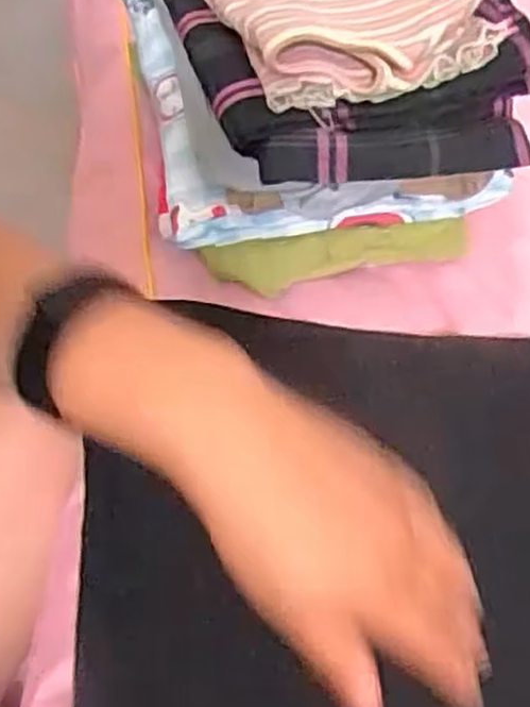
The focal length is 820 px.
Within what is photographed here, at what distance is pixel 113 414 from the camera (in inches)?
12.20

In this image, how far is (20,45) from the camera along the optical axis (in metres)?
1.45

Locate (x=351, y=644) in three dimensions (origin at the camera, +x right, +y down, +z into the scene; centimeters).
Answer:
(3.2, 10.9, 31.9)

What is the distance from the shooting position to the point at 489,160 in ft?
1.59

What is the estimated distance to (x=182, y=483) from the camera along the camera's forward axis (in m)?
0.32

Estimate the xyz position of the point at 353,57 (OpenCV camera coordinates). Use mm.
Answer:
(49, -165, 449)

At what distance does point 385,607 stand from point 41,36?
4.427 feet

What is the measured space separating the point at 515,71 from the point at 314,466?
28.2cm

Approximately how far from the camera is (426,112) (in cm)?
47.1

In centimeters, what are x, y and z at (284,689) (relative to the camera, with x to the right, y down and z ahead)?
(0.8, 16.0, 40.3)

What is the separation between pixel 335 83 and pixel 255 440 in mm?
229

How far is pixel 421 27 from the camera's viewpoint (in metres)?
0.45

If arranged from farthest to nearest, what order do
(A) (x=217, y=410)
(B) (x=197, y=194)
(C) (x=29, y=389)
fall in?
(B) (x=197, y=194), (C) (x=29, y=389), (A) (x=217, y=410)

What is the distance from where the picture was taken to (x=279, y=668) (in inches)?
15.99

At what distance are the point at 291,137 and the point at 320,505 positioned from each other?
22.4 centimetres

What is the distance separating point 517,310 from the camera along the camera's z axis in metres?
0.55

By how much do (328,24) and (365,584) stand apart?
30.5cm

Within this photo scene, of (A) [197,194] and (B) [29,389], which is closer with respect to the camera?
(B) [29,389]

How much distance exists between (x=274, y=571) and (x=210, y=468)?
1.82 inches

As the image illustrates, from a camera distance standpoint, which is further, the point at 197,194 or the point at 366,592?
the point at 197,194

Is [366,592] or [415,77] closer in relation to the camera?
[366,592]

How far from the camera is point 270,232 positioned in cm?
51.4

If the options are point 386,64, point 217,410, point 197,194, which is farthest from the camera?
point 197,194
